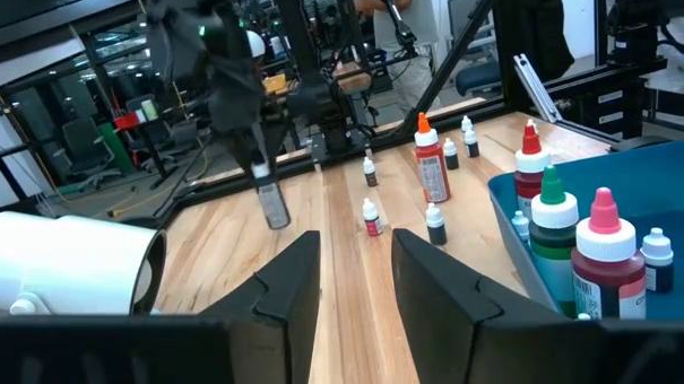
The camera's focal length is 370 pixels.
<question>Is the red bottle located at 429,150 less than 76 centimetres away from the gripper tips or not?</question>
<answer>Yes</answer>
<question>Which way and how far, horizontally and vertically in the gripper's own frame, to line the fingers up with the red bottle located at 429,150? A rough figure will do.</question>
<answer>12 centimetres to the right and 6 centimetres down</answer>
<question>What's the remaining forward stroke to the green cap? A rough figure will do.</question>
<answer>~13 centimetres</answer>
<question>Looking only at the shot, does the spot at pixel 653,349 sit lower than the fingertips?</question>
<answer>Yes</answer>
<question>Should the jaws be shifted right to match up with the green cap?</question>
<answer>Yes</answer>
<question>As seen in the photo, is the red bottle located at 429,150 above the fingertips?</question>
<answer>Yes</answer>
